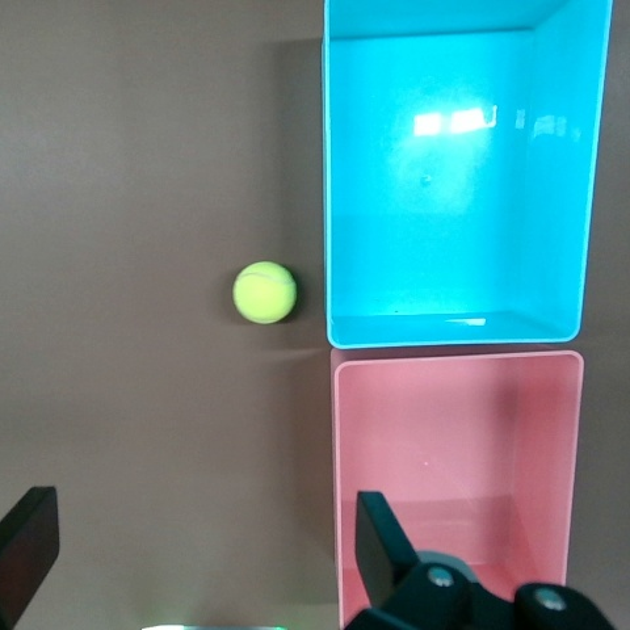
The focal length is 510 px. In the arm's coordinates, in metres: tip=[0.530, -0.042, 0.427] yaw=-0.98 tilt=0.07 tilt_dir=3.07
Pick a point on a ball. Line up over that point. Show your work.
Ball: at (265, 293)
Spot straight below the gripper: (246, 311)
Offset right in the picture ≈ 0.020 m
Offset up in the picture ≈ 0.019 m
Picture right, in the arm's axes = (cos(yaw), sin(yaw)) = (cos(-0.98), sin(-0.98)) = (0.557, -0.830)
Picture up, in the arm's axes = (-sin(yaw), cos(yaw)) = (0.830, 0.557)
Move = offset right × picture right + offset up × picture up = 0.020 × (0.557, -0.830) + 0.019 × (0.830, 0.557) = (0.027, -0.006) m
Goal = tip + move = (0.530, -0.042) + (0.027, -0.006) = (0.557, -0.048) m
Distance to move = √(0.027² + (-0.006)²) = 0.028 m
Lined up before the move (within 0.02 m)? 0.028 ≥ 0.02, so no
